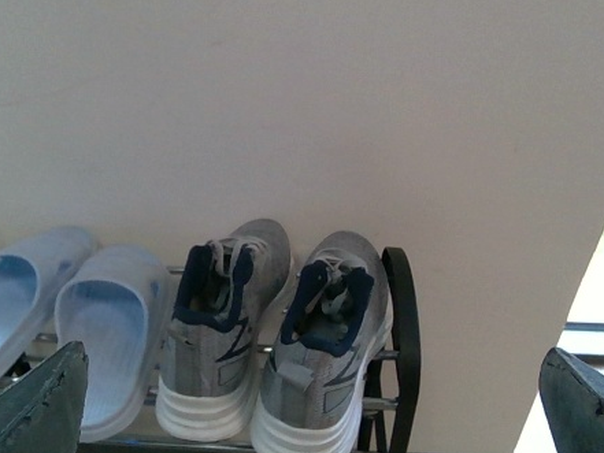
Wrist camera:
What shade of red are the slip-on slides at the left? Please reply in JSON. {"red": false, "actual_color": "pale blue"}
Is the point at (497, 99) or the sneakers at (222, 330) the nearer one? The sneakers at (222, 330), by the look of it.
Could you tell me how far apart the sneakers at (222, 330) and the point at (73, 158) really are? It comes to 30.5 centimeters.
Compared to the point at (337, 387), how much farther from the lens is the point at (600, 225)? My estimate is 20.7 centimeters.
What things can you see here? A pair of sneakers and a pair of slides on a metal-barred rack against a plain wall, with dark gripper fingers at the lower edges.
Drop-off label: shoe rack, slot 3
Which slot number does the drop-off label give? The label gives slot 3.
Assess if the point at (321, 8) is at a larger distance from the camera than the point at (73, 158). No.
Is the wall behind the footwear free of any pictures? Yes, it's bare.
